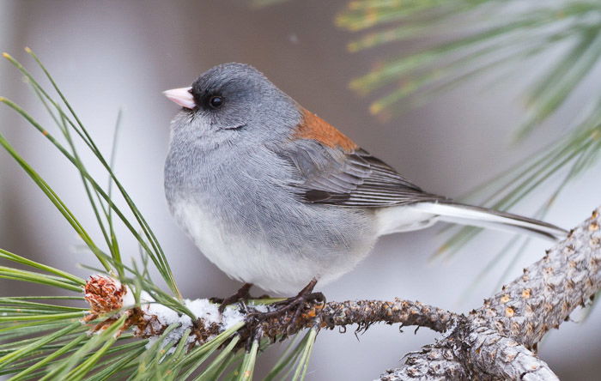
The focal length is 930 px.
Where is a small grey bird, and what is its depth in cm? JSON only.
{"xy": [288, 187], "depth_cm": 30.6}
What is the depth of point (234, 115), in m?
0.321
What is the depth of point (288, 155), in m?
0.318
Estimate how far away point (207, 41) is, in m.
0.438
